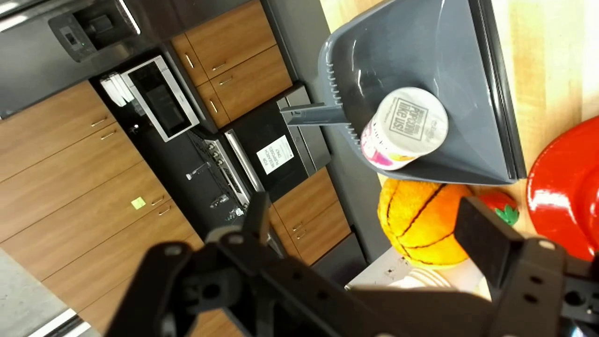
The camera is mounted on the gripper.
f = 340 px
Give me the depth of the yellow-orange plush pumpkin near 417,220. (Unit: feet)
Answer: 1.4 ft
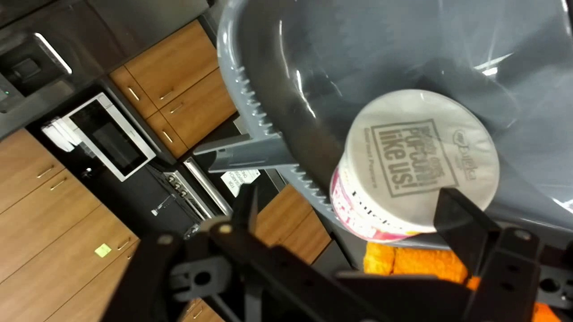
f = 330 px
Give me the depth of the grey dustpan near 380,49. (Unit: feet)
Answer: 0.7 ft
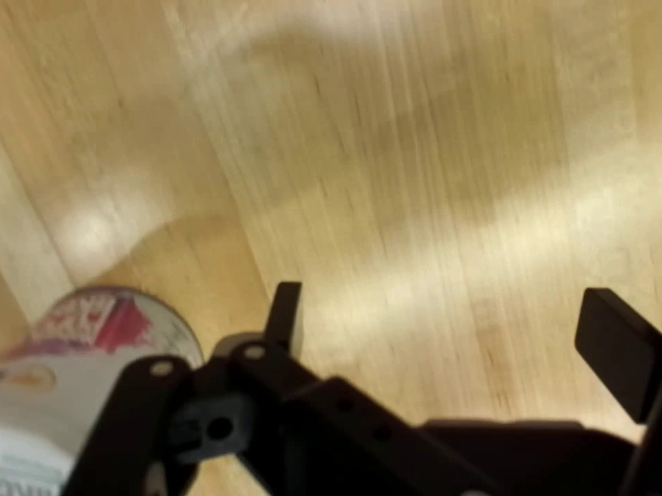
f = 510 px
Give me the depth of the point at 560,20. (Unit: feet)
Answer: 0.6 ft
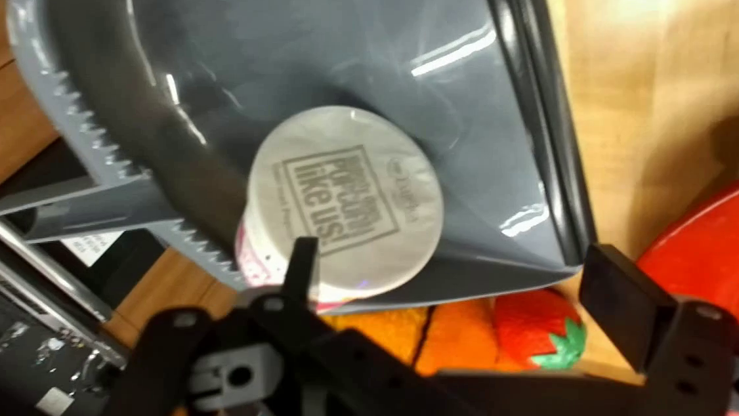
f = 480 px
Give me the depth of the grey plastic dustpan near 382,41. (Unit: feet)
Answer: 0.7 ft
